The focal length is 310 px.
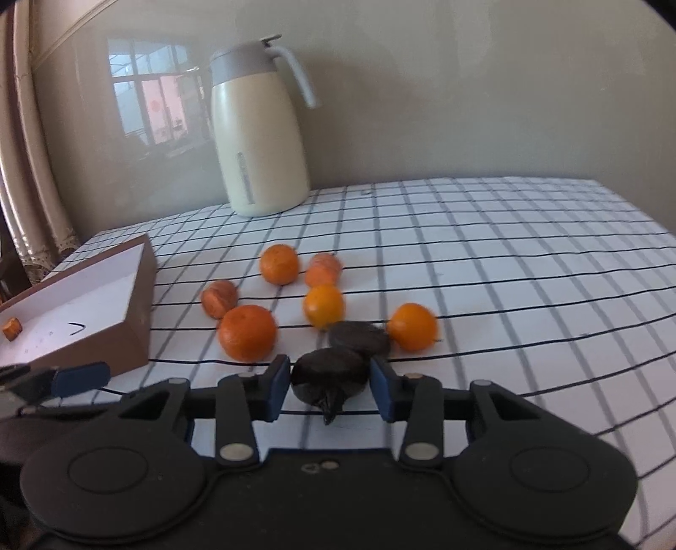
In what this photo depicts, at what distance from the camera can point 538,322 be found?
19.9cm

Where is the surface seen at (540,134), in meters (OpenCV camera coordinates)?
(0.383, -0.279, 0.430)

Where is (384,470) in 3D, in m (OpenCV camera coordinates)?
(0.010, 0.035, 0.052)

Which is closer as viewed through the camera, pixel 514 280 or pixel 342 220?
pixel 514 280

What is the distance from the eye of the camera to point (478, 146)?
0.47m

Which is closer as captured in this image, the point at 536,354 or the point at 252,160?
the point at 536,354

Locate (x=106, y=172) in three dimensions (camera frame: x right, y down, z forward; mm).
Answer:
(-506, -260, 547)

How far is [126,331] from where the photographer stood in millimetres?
208

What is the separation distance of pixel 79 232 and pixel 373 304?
2.668 feet

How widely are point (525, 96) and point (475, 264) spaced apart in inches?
15.56

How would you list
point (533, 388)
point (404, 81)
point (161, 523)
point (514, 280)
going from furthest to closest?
point (404, 81) → point (514, 280) → point (533, 388) → point (161, 523)

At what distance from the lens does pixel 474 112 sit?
0.43m

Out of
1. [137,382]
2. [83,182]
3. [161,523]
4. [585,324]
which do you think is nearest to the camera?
[161,523]

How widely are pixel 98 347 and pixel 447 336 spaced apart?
26.9 cm

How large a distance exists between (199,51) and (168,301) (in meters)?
0.45

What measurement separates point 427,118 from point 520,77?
0.20 meters

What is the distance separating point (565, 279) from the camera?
0.23m

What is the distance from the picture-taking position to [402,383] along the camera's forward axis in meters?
0.10

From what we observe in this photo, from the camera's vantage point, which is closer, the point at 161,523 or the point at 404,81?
the point at 161,523

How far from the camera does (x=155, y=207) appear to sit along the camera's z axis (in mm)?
587

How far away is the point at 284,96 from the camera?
391 mm

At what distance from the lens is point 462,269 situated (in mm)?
271
